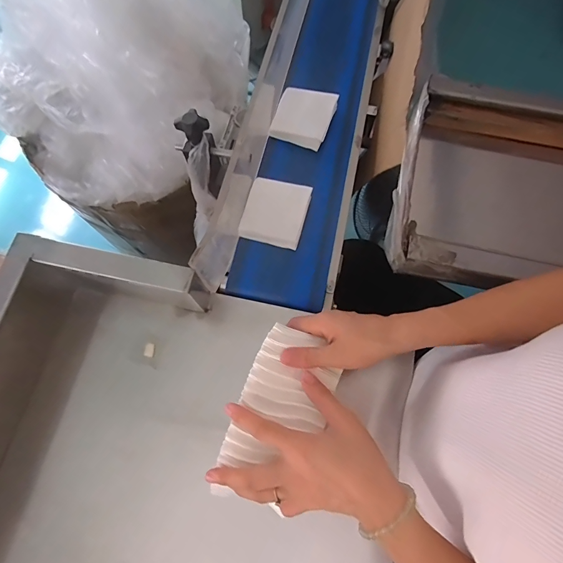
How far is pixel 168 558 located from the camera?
0.430m

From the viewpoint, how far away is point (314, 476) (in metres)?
0.314

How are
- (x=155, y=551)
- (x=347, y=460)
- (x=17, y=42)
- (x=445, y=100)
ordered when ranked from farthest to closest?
(x=17, y=42)
(x=445, y=100)
(x=155, y=551)
(x=347, y=460)

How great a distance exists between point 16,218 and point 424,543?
1998 mm

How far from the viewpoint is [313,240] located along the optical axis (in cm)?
53.8

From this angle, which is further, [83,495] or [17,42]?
[17,42]

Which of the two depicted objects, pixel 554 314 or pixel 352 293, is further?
pixel 352 293

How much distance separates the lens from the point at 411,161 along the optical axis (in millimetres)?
486

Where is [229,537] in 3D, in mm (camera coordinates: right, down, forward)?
(-68, 333, 456)

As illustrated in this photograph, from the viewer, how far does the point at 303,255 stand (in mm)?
528

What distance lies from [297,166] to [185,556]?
57.0cm

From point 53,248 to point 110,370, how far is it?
18.0 cm

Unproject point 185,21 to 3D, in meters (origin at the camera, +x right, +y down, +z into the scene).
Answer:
(-0.210, -0.565, 0.763)

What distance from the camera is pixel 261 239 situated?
1.759 feet

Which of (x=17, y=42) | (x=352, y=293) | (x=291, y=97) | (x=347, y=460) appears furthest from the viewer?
(x=17, y=42)

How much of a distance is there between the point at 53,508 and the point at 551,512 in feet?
1.709

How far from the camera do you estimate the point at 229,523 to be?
1.507ft

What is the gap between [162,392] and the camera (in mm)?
480

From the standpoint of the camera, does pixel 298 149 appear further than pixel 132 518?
Yes

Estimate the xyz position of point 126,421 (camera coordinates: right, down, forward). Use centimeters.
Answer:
(-20.8, 18.8, 47.0)

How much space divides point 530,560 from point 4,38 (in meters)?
1.342

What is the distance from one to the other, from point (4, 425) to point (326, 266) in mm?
466

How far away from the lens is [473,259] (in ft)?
1.432
